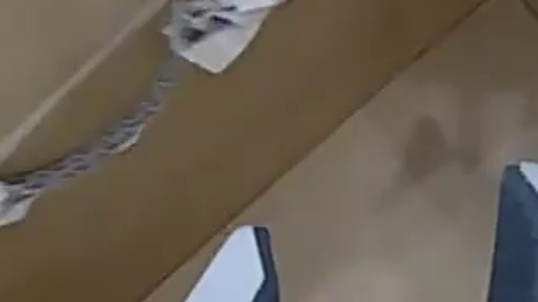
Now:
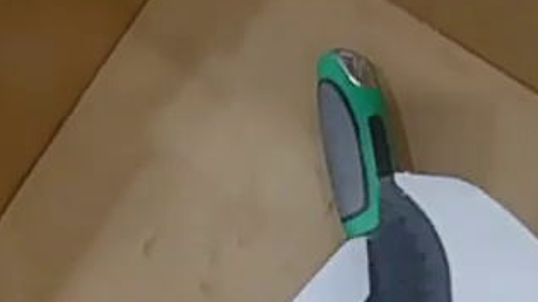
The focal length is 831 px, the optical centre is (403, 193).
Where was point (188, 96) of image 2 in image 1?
[408, 201]
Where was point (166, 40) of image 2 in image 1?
[399, 129]
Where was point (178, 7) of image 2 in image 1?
[421, 96]
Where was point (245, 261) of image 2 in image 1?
out of view
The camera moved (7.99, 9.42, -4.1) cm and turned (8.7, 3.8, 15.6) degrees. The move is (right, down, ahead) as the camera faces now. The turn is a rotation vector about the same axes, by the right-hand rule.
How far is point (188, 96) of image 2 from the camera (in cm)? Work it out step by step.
Same point in image 1: (408, 201)
Lens distortion: small
Without the rotation = (408, 201) rotated by (-8.7, -3.8, -15.6) degrees = (372, 333)
Parallax in y = 333 - 96 = 237 px
Pixels from centre = 333 - 193 = 140 px
Depth = (focal length × move down - pixels from centre × move ahead) / parallax = (831 × 9.42 - 140 × (-4.1)) / 237 = (7828.02 - (-574)) / 237 = 8402.02 / 237 = 35.5 cm
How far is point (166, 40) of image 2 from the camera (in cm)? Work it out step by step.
Same point in image 1: (399, 129)
Lens distortion: small
Without the rotation = (399, 129) rotated by (-8.7, -3.8, -15.6) degrees = (344, 265)
Parallax in y = 265 - 40 = 225 px
Pixels from centre = 265 - 193 = 72 px
Depth = (focal length × move down - pixels from centre × move ahead) / parallax = (831 × 9.42 - 72 × (-4.1)) / 225 = (7828.02 - (-295.2)) / 225 = 8123.22 / 225 = 36.1 cm
